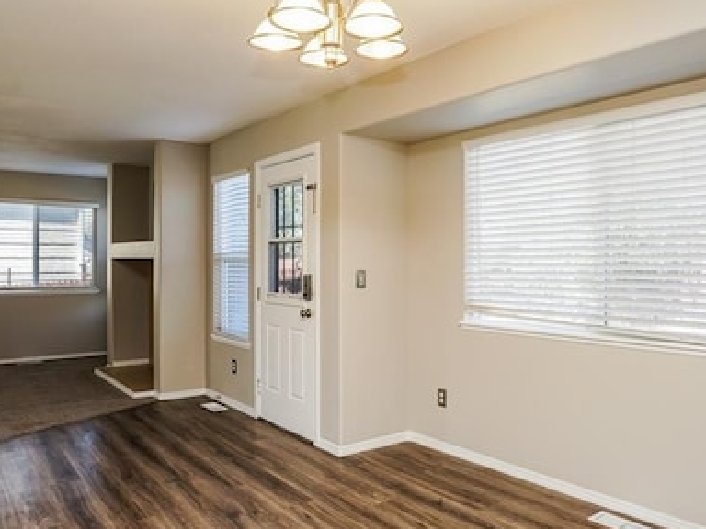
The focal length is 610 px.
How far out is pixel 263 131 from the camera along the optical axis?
4948 millimetres

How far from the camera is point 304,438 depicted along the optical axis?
4.41 meters

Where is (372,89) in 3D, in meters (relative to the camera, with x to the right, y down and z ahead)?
(0.12, -1.08, 3.75)

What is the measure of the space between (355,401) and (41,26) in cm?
281

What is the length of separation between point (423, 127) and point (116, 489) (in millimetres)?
2839

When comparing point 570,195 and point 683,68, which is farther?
point 570,195

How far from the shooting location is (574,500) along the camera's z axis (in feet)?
10.5

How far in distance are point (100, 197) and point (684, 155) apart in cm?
756

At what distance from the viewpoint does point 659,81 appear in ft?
9.27

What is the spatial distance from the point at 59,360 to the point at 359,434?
5.49 m

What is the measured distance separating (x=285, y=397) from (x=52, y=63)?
274 centimetres

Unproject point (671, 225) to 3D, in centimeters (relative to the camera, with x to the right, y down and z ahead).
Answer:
(154, -19, 288)

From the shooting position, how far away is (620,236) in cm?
310

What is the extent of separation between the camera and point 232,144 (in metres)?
5.44

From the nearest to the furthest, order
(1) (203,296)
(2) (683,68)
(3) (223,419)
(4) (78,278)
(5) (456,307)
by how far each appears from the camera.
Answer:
(2) (683,68) → (5) (456,307) → (3) (223,419) → (1) (203,296) → (4) (78,278)

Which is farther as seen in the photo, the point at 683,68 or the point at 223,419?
the point at 223,419

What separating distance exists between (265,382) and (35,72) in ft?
8.92

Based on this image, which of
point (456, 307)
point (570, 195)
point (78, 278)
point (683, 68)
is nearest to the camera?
point (683, 68)

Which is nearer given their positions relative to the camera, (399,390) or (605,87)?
(605,87)

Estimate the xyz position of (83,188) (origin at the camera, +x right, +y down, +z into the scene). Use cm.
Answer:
(-363, -103, 834)

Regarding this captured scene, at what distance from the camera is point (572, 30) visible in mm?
2633

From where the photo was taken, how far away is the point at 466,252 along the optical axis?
3.93m

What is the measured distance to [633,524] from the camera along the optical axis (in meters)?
2.89
